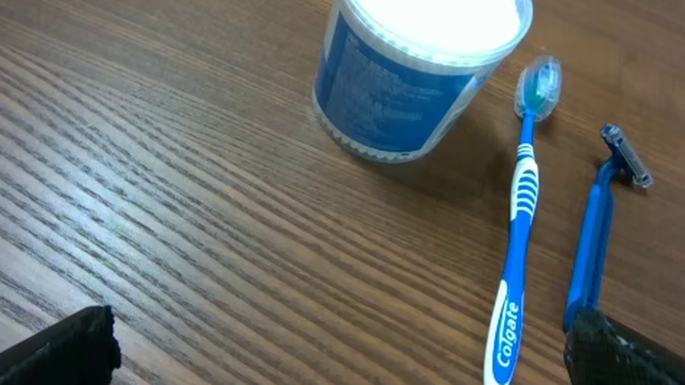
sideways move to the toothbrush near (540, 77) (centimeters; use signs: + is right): 11.1
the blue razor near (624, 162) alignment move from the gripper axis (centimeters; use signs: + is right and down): [15.5, 4.0]
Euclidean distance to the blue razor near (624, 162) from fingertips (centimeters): 22.6
